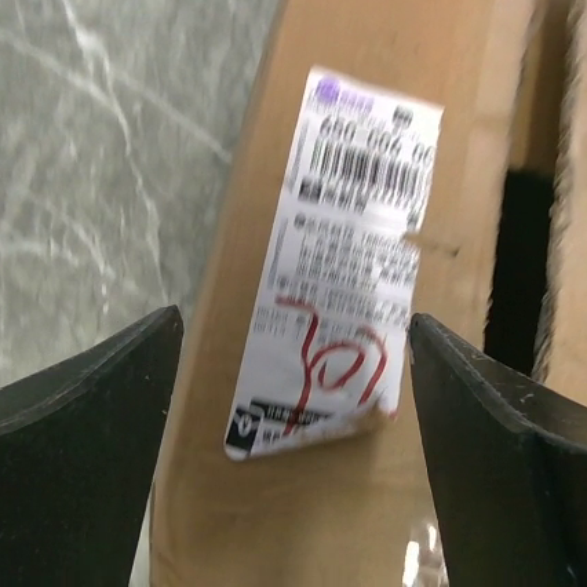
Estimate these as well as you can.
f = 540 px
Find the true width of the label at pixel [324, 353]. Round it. 5 cm.
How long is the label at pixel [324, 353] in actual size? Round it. 12 cm.
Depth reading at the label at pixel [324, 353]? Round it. 17 cm.
